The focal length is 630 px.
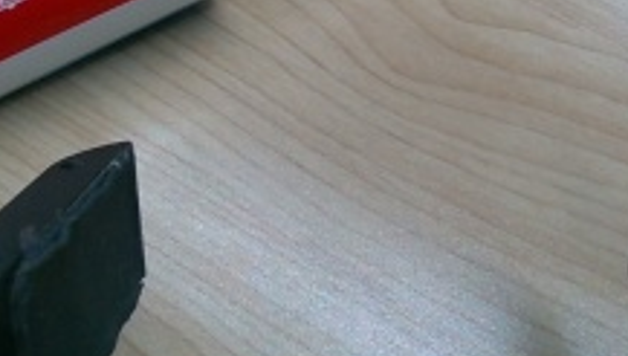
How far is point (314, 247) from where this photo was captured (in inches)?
5.12

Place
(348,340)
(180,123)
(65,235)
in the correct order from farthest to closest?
(180,123), (348,340), (65,235)

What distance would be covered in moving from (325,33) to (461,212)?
58mm

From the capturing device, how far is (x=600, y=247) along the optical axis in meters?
0.13

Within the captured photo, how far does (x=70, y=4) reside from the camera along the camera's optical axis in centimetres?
13.0

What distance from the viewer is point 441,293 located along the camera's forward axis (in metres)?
0.12

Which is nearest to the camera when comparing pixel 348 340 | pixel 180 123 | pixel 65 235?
pixel 65 235

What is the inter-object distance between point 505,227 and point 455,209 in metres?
0.01

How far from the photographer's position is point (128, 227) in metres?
0.09

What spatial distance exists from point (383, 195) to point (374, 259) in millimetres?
15

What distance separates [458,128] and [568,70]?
3.4cm

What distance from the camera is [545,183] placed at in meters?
0.14

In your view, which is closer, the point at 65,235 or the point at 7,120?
the point at 65,235

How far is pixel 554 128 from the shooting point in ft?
0.47

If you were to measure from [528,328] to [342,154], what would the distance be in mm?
52

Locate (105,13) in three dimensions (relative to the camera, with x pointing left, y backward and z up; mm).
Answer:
(45, -135, 36)

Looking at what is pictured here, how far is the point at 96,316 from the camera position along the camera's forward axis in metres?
0.08

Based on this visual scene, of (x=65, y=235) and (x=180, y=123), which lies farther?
(x=180, y=123)

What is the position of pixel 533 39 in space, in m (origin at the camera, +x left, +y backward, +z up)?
(-0.056, -0.158, 0.036)

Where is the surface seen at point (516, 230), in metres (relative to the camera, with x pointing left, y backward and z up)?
(-0.043, -0.132, -0.011)

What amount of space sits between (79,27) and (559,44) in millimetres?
115

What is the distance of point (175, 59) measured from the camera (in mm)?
154
